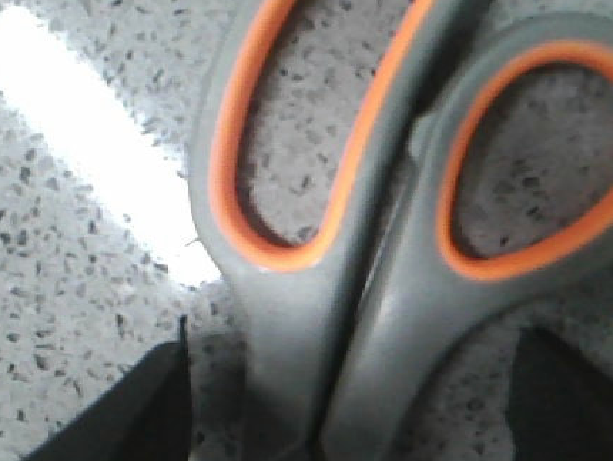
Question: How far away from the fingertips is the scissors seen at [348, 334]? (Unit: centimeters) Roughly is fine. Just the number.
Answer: 1

